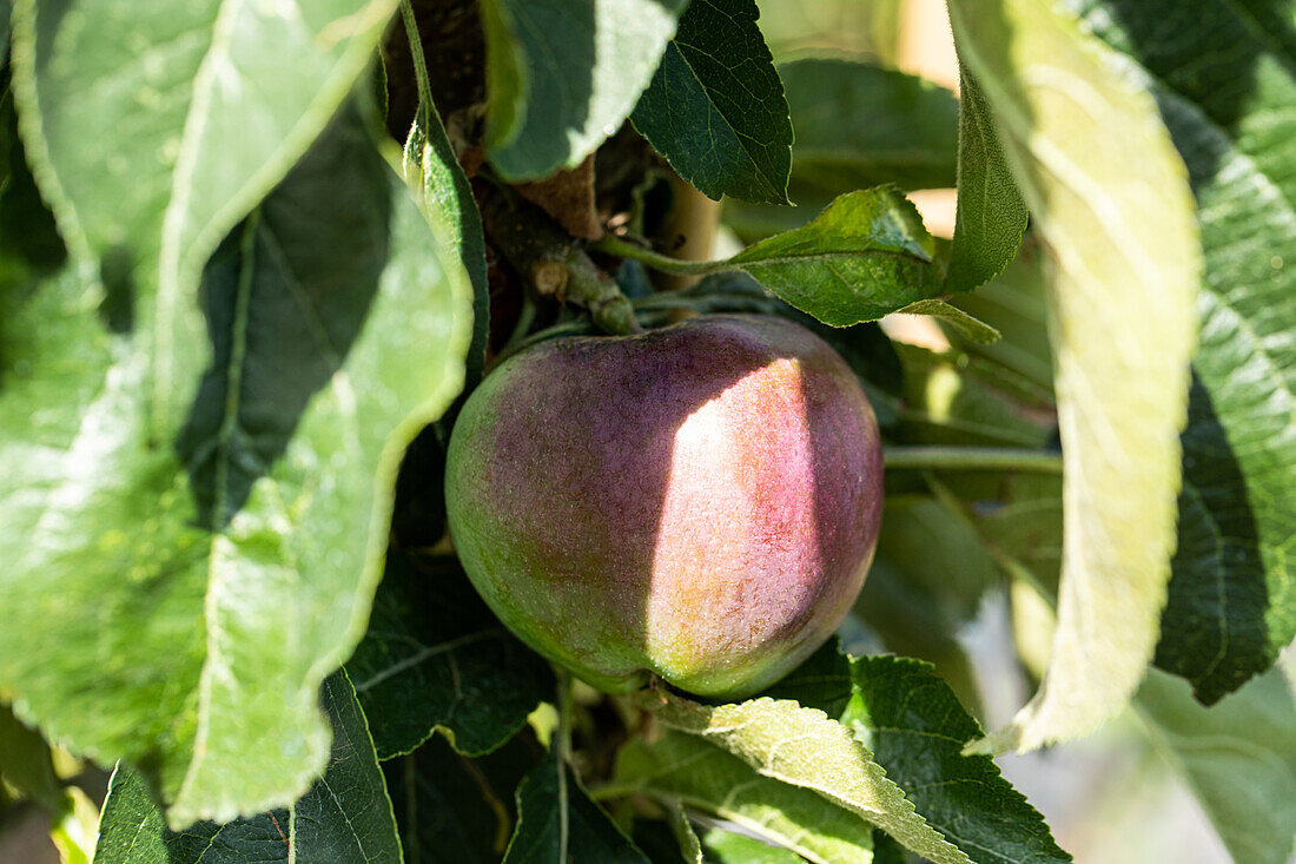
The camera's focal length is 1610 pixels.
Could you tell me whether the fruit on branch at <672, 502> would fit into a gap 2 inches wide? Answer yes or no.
No.
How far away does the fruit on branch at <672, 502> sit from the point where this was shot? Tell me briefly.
Estimated at 9.6 inches.
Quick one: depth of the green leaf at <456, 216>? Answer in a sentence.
The green leaf at <456, 216> sits about 9.6 inches away.
